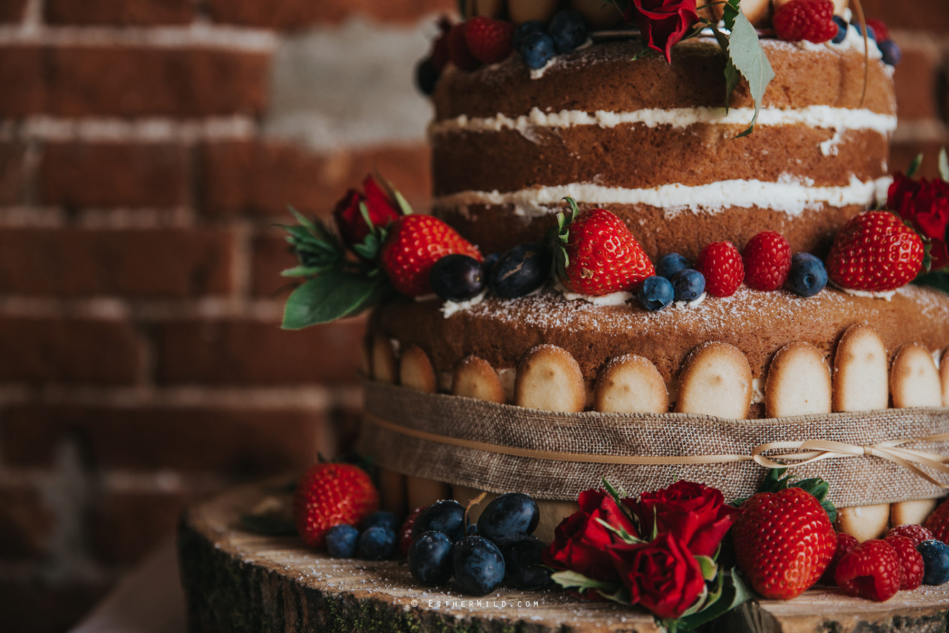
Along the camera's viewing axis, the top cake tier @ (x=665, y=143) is eighteen inches out.
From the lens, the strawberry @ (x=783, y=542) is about sixteen inches away.
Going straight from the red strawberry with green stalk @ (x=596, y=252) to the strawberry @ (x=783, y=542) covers five inches.
